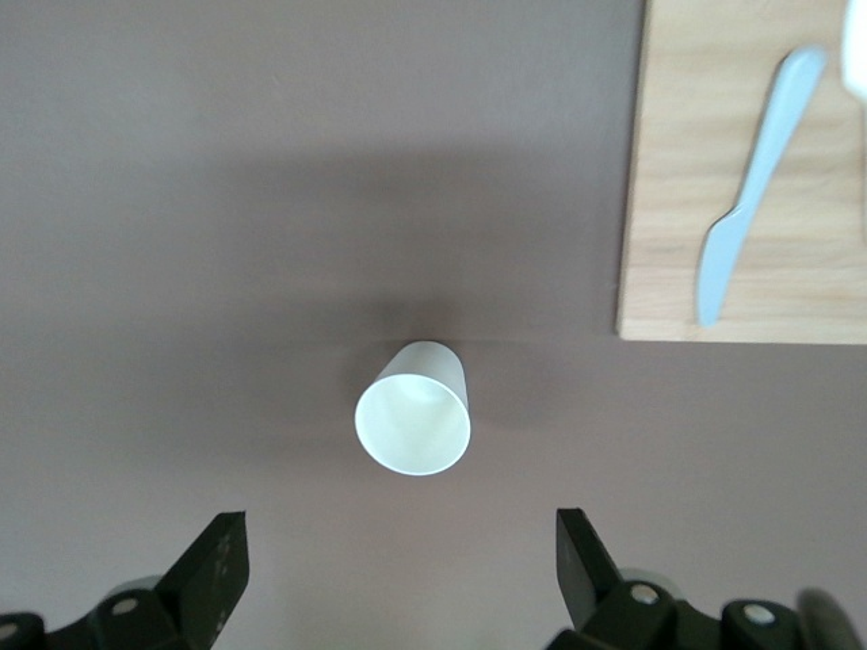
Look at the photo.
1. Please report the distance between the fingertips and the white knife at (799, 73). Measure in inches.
13.1 in
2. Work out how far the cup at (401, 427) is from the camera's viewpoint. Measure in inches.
14.9 in
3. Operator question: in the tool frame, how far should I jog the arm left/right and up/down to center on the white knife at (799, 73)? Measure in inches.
8.8 in right / 7.5 in up
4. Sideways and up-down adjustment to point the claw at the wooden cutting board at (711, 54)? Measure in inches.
6.9 in right / 8.0 in up
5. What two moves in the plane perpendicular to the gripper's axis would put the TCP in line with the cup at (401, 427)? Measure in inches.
0.5 in left / 1.5 in down
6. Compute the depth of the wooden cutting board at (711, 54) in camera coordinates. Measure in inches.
12.0 in
